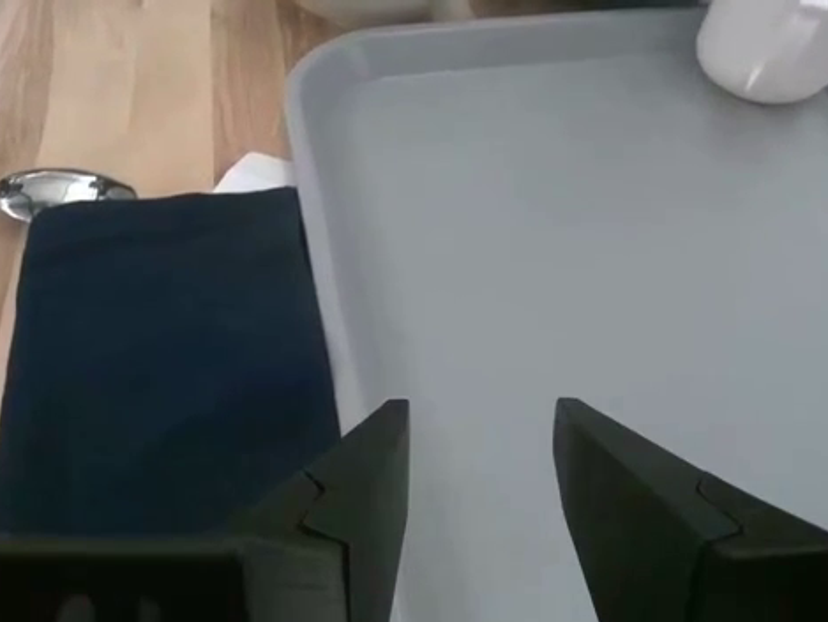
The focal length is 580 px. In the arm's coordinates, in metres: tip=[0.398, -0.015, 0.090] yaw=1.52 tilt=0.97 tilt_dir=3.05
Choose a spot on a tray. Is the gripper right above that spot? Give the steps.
Tray: pixel (662, 250)
Spot straight below the gripper: (437, 555)
Gap right in the image ~ 0.110 m
Gap up in the image ~ 0.143 m
Image right, in the arm's axes = (cos(yaw), sin(yaw)) = (cos(1.52), sin(1.52)) = (0.051, 0.999)
Image up, in the arm's axes = (-sin(yaw), cos(yaw)) = (-0.999, 0.051)
Move = gap right * image right + gap up * image up = 0.110 * (0.051, 0.999) + 0.143 * (-0.999, 0.051) = (-0.137, 0.117) m
New position = tip + move = (0.398, -0.015) + (-0.137, 0.117) = (0.261, 0.102) m
Length of the move = sqrt((-0.137)**2 + 0.117**2) = 0.180 m
Lined up (within 0.02 m)? 0.180 >= 0.02, so no
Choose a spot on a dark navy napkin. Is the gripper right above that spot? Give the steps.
Dark navy napkin: pixel (168, 403)
Spot straight below the gripper: (437, 555)
Gap right in the image ~ -0.100 m
Gap up in the image ~ 0.048 m
Image right, in the arm's axes = (cos(yaw), sin(yaw)) = (cos(1.52), sin(1.52)) = (0.051, 0.999)
Image up, in the arm's axes = (-sin(yaw), cos(yaw)) = (-0.999, 0.051)
Move = gap right * image right + gap up * image up = -0.100 * (0.051, 0.999) + 0.048 * (-0.999, 0.051) = (-0.053, -0.097) m
New position = tip + move = (0.398, -0.015) + (-0.053, -0.097) = (0.345, -0.112) m
Length of the move = sqrt((-0.053)**2 + (-0.097)**2) = 0.111 m
Lined up (within 0.02 m)? 0.111 >= 0.02, so no
